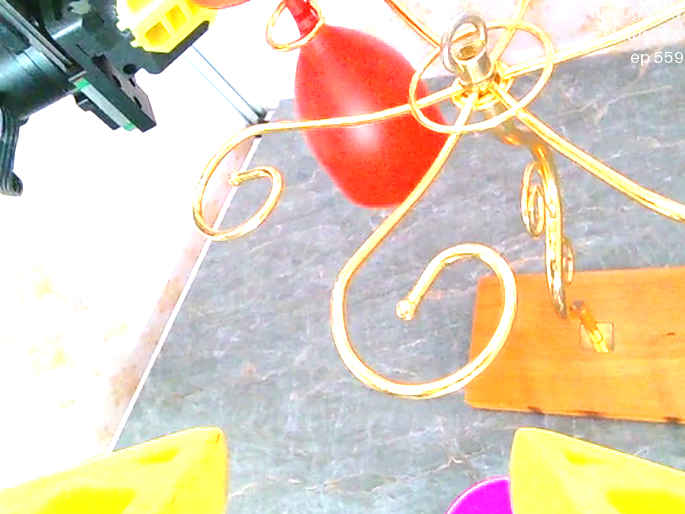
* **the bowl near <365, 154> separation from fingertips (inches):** 8.8
